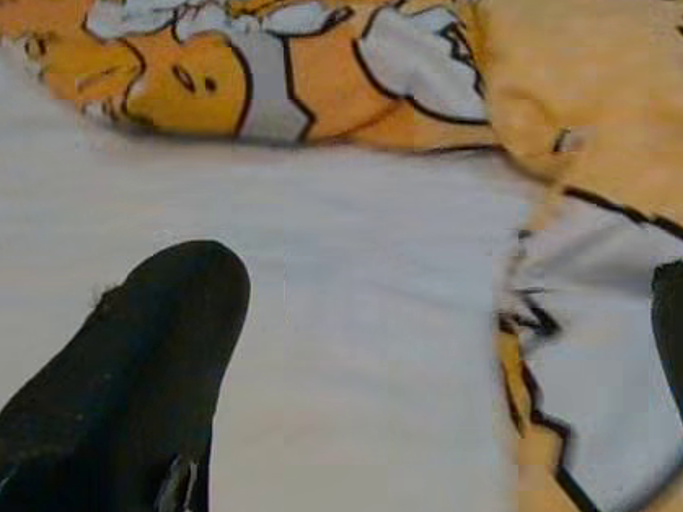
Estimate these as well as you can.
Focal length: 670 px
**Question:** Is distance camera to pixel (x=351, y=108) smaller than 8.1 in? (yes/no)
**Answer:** no

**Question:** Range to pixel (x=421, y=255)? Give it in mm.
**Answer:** approximately 397 mm

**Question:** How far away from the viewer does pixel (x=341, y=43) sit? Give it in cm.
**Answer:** approximately 50 cm

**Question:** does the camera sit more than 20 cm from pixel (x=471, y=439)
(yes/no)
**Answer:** yes

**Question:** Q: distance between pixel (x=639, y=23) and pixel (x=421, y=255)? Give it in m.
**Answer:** approximately 0.23 m

